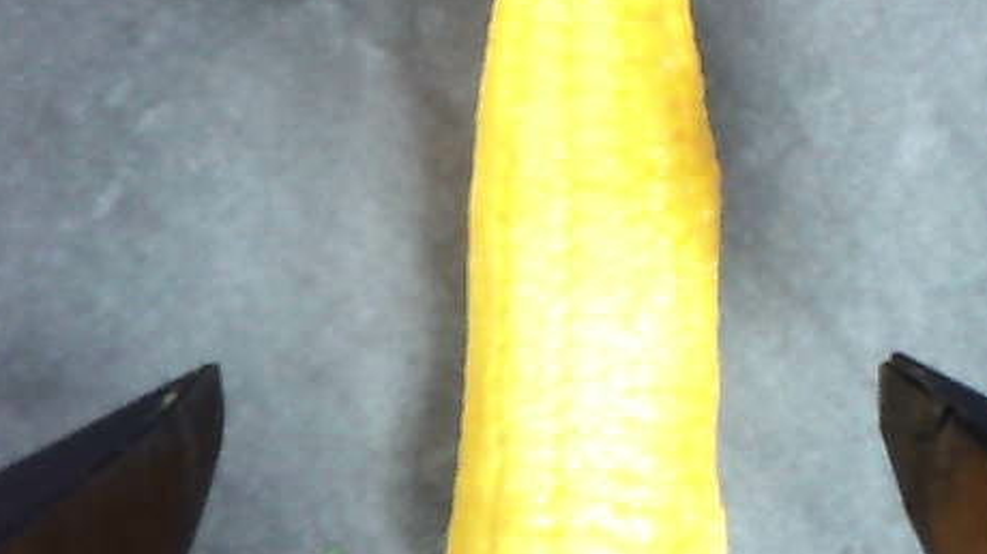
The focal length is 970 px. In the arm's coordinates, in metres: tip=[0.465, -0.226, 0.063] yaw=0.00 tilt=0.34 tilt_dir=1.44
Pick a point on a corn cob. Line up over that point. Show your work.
Corn cob: at (593, 325)
Going straight down, the gripper lands at: (549, 370)
Gap right in the picture ≈ 0.006 m
Gap up in the picture ≈ 0.007 m
Picture right, in the arm's axes = (cos(yaw), sin(yaw)) = (cos(0.00), sin(0.00)) = (1.000, 0.000)
Picture up, in the arm's axes = (-sin(yaw), cos(yaw)) = (0.000, 1.000)
Move = gap right × picture right + gap up × picture up = 0.006 × (1.000, 0.000) + 0.007 × (0.000, 1.000) = (0.006, 0.007) m
Goal = tip + move = (0.465, -0.226) + (0.006, 0.007) = (0.471, -0.219) m
Length of the move = √(0.006² + 0.007²) = 0.009 m
Lined up before moving (within 0.02 m)? 0.009 < 0.02, so yes
